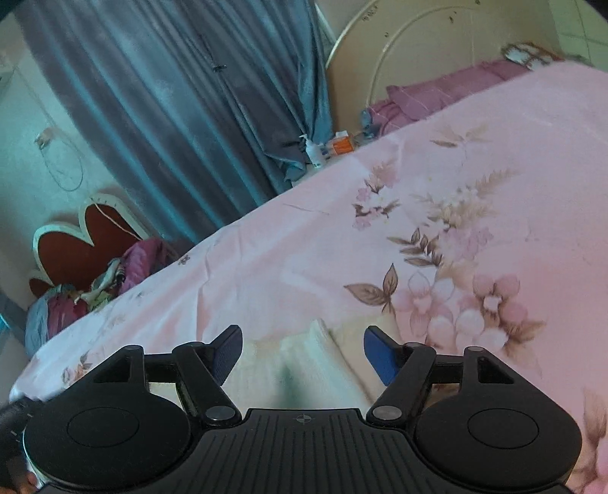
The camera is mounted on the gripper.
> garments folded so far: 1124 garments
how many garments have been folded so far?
1124 garments
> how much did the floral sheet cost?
can't tell from the photo
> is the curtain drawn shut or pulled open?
it looks drawn shut
> The pink floral bedsheet at x=418, y=228 to the point at x=334, y=130, how far? A rough figure will do.
123 cm
> What's farther from the viewpoint: the point at x=339, y=433 or the point at x=138, y=54?
the point at x=138, y=54
> What is the distance between the camera and the pink floral bedsheet at x=418, y=228? A rough figure will do.
25 cm
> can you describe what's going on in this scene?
it's a tilted view of a bedroom, with a pink floral sheet spread over a bed and a pale piece of cloth lying on it near the black gripper. behind the bed there's a long blue-grey curtain, a cream headboard with a curved design, and a red heart-shaped piece with some bundled fabric by it.
> Estimate how far from the lens the point at x=334, y=130 is. A rough figure will do.
131 cm
